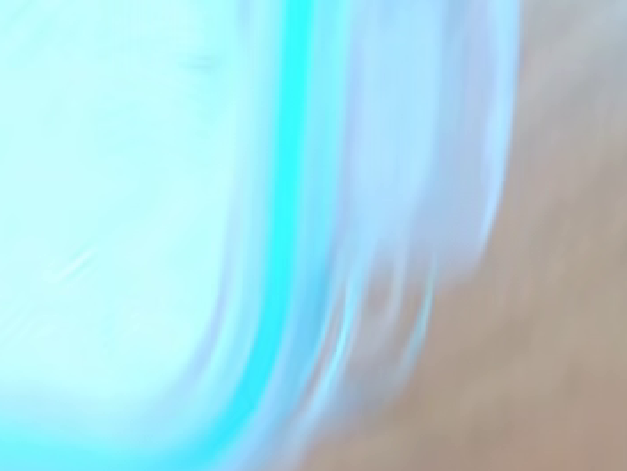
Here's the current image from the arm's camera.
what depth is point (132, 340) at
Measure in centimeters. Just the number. 26.4
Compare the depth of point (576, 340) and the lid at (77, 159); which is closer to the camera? point (576, 340)
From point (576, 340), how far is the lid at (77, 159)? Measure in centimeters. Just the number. 14.3
